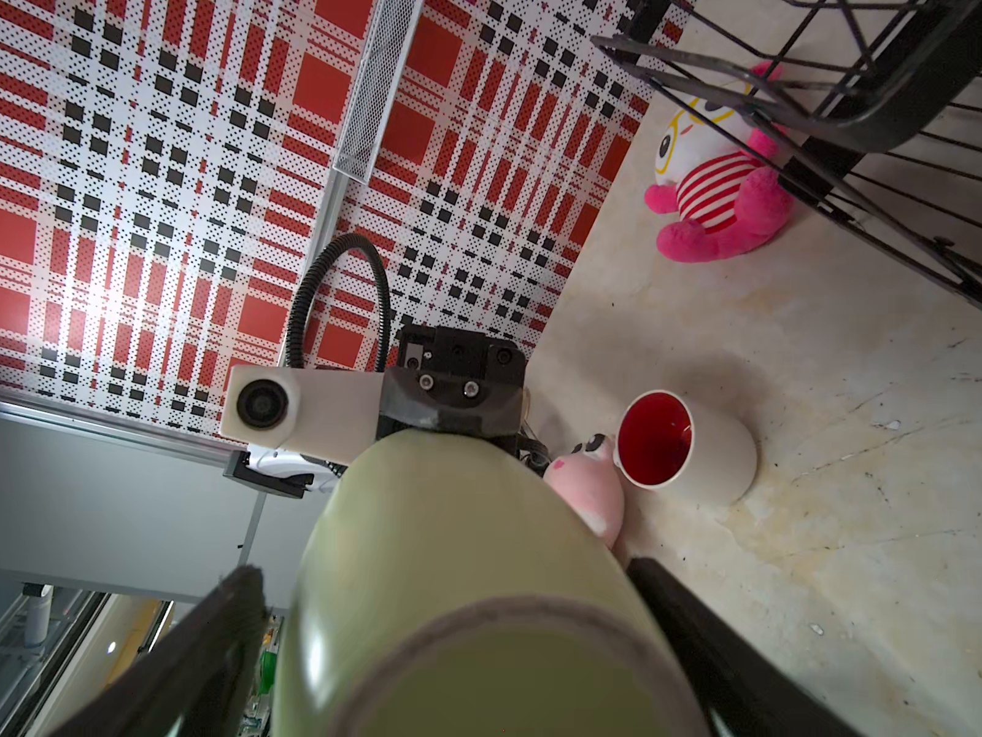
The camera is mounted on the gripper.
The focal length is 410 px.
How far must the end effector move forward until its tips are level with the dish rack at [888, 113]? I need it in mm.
73 mm

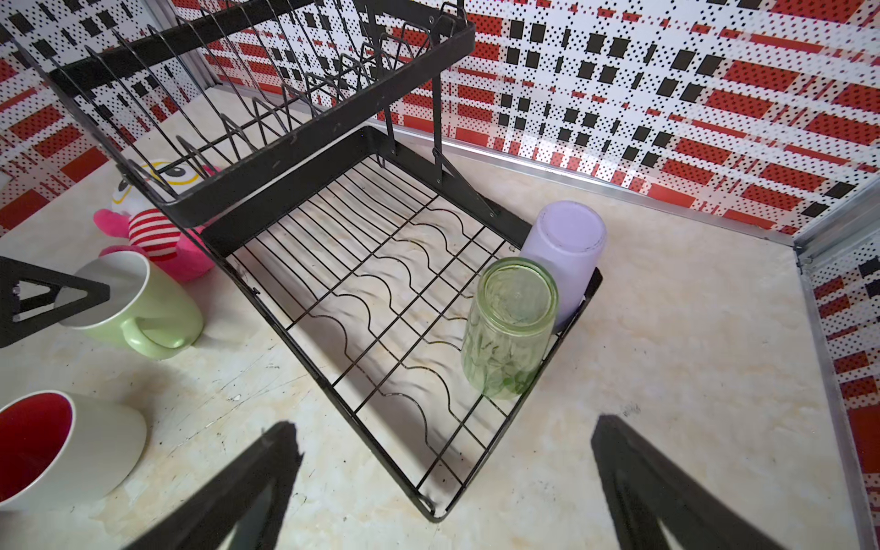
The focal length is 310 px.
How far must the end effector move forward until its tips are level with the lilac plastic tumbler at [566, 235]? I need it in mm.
196 mm

